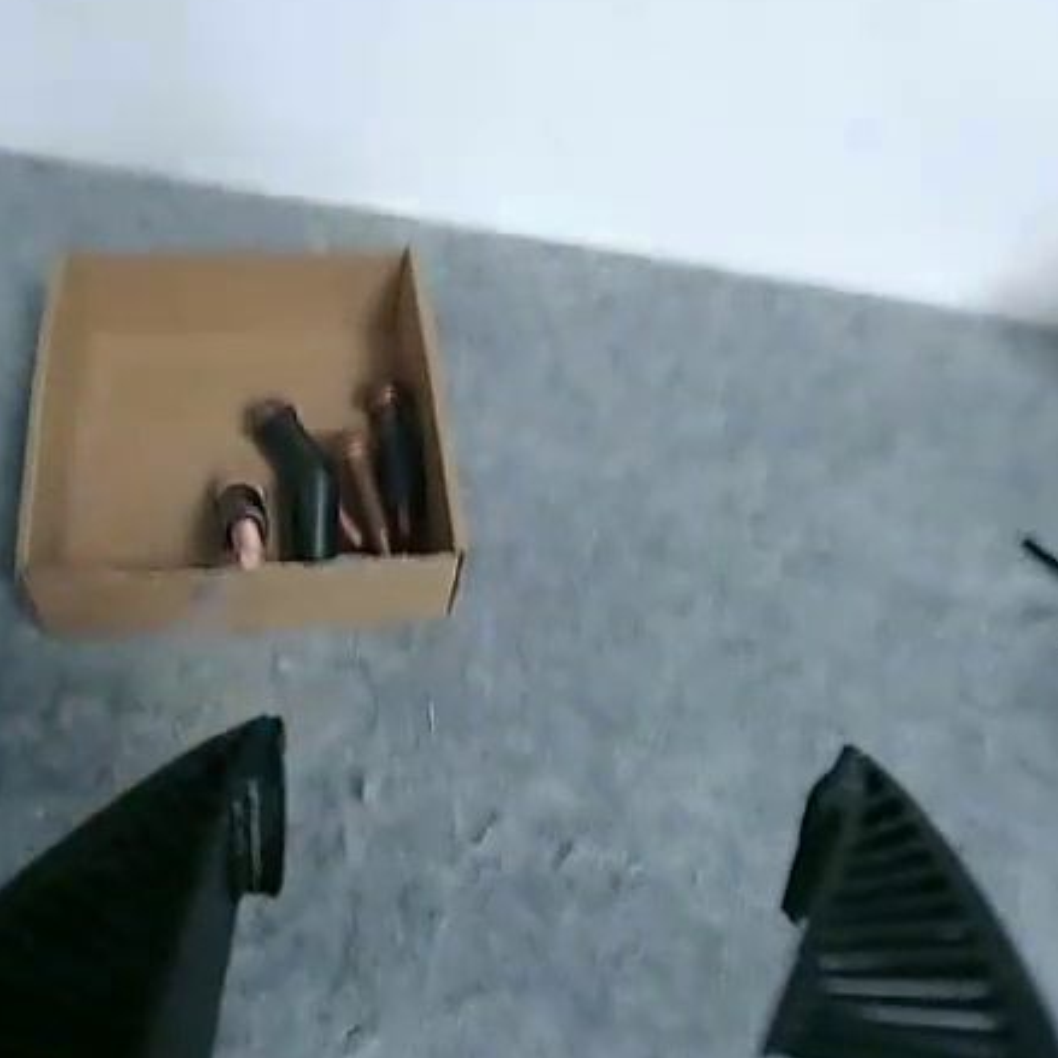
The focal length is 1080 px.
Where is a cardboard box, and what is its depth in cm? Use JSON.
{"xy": [138, 365], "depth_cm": 46.4}
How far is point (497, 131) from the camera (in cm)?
48.8
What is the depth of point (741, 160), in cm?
47.8
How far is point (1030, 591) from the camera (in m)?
0.426
